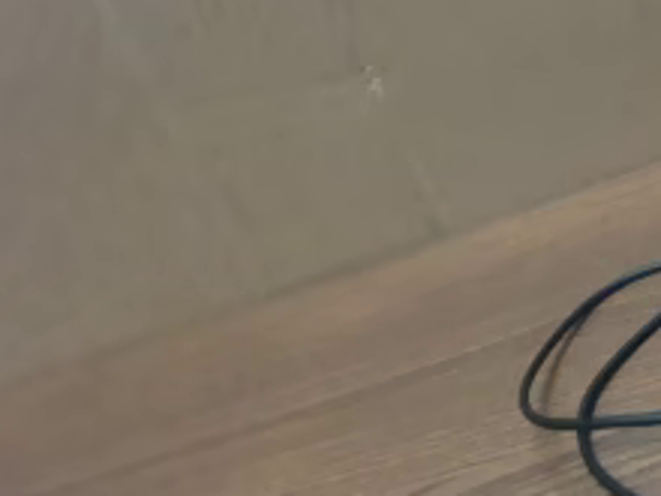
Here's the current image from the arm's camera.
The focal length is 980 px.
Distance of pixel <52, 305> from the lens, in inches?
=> 30.5
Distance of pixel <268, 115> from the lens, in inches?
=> 26.0
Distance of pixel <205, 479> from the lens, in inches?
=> 21.2
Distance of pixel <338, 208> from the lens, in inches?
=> 26.8
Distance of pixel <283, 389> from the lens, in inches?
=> 22.9
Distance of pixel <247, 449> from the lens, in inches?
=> 21.4
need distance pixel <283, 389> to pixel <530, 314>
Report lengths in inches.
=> 6.0
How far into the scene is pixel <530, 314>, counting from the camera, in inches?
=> 20.4
